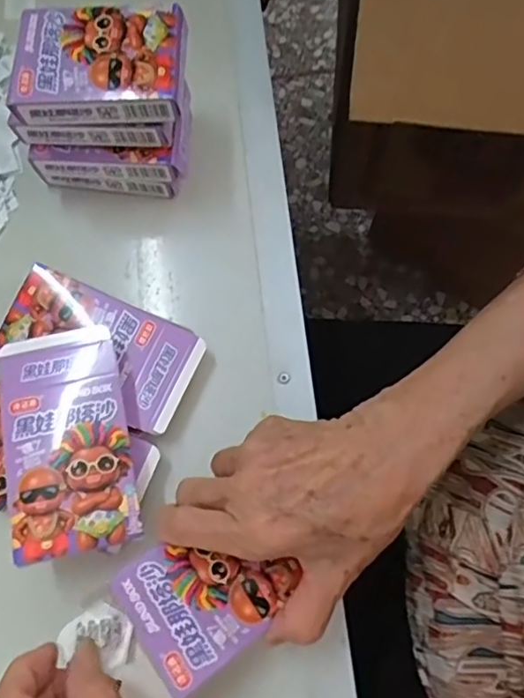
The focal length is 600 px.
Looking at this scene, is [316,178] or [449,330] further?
[316,178]

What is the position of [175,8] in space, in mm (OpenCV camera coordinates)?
(-49, -194, 339)

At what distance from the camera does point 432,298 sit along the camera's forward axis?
105.2 cm

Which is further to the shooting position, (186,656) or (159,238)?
(159,238)

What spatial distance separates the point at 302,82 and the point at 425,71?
871mm

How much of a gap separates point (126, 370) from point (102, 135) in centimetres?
14.1

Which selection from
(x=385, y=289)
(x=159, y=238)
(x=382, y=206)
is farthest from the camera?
(x=385, y=289)

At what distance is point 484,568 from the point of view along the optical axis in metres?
0.358

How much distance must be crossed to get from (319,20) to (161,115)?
0.983 meters

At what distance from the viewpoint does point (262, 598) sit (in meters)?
0.314

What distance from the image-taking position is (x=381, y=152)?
2.264 ft

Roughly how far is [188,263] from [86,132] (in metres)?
0.102

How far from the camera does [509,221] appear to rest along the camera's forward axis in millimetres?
775

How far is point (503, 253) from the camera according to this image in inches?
33.43

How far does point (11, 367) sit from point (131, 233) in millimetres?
123

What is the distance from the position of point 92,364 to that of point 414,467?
0.184 m

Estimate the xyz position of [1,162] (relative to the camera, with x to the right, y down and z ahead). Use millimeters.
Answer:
(-181, -129, 419)

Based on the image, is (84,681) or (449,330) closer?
(84,681)

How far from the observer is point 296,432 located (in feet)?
0.988

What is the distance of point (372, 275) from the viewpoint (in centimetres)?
106.5

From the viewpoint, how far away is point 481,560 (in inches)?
14.14

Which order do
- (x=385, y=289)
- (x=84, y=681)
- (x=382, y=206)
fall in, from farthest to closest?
1. (x=385, y=289)
2. (x=382, y=206)
3. (x=84, y=681)

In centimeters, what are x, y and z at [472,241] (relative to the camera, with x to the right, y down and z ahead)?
(29.4, -15.1, 83.2)
